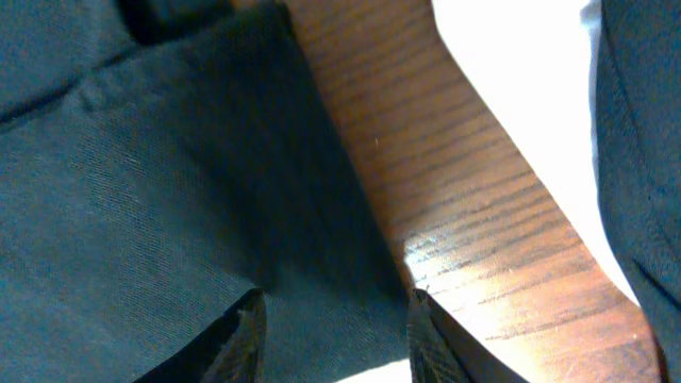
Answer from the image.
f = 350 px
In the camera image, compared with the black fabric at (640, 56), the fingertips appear lower.
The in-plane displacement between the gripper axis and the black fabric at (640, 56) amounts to 7.0 centimeters right and 6.6 centimeters up.
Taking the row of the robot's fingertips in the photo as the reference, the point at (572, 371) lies below it.
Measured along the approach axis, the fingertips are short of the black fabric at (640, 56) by 1.4 centimeters.
